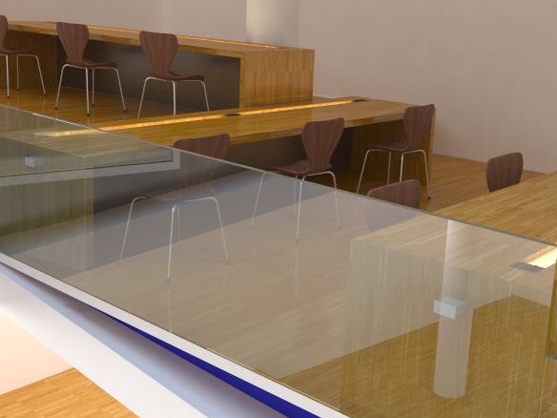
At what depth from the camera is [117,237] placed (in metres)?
3.72

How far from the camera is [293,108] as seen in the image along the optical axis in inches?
237

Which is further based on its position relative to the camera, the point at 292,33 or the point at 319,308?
the point at 292,33

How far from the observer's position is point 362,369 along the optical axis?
2.81 m

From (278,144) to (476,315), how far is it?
3.81 m

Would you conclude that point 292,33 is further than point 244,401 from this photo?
Yes

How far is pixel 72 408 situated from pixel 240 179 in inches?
260

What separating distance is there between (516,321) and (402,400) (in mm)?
532

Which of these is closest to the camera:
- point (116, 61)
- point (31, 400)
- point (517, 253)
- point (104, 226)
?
point (517, 253)

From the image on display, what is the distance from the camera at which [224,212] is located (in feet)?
10.5

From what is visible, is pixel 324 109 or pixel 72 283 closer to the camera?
pixel 72 283

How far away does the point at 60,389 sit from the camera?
9.40 meters

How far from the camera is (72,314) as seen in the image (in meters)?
4.08

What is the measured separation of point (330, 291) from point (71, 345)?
1679mm

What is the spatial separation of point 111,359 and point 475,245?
6.52ft

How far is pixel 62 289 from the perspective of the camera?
411 centimetres

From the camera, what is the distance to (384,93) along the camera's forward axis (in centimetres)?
809

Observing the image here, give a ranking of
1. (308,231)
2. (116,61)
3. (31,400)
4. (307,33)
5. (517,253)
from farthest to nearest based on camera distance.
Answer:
(31,400), (307,33), (116,61), (308,231), (517,253)

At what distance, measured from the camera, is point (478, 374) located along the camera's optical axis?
8.15 ft

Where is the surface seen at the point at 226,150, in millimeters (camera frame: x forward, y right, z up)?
(4271, -258, 295)

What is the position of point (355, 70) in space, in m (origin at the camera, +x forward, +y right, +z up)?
(8.27, 0.76, 1.37)

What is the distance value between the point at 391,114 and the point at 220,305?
9.72 ft

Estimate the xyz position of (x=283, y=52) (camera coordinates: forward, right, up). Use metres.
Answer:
(6.07, 0.04, 1.13)
